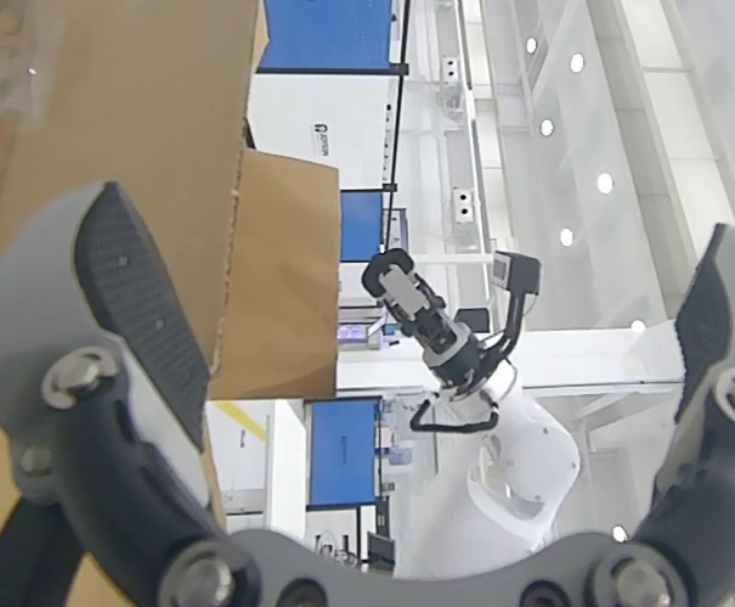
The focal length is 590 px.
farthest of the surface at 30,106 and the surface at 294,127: surface at 294,127
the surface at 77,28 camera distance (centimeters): 23.8
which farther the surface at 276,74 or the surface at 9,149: surface at 276,74
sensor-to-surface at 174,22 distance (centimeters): 20.9
